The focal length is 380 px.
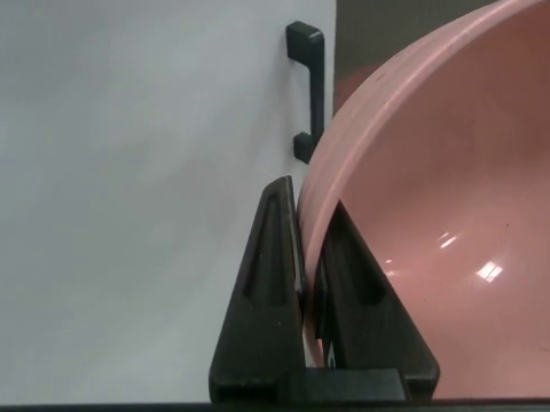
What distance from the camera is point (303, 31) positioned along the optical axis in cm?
23.3

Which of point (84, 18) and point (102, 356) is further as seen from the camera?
point (102, 356)

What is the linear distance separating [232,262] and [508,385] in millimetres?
237

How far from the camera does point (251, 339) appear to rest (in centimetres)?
7.0

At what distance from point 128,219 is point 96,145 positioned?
5.6cm

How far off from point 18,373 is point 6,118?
0.171m

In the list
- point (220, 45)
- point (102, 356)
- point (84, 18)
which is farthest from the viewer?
point (102, 356)

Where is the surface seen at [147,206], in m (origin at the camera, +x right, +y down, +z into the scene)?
(-0.080, 0.000, 0.231)

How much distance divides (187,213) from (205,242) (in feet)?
0.133

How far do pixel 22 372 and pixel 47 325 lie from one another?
0.039m

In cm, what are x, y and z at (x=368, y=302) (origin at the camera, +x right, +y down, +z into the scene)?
(2.0, 2.1, 8.0)

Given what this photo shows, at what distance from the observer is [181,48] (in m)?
0.190

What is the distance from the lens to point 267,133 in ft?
0.908

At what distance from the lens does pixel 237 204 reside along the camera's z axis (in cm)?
29.8

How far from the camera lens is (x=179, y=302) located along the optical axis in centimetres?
31.2

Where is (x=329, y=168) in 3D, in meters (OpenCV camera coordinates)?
(0.013, -0.009, 0.091)

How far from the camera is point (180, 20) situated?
0.596ft

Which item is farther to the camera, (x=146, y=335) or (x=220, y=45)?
(x=146, y=335)

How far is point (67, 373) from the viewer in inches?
10.27

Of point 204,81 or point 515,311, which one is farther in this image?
point 204,81

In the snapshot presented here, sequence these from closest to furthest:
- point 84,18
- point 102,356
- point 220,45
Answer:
point 84,18 < point 220,45 < point 102,356

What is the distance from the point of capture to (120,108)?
18.4 centimetres

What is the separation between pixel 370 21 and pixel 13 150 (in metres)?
0.260
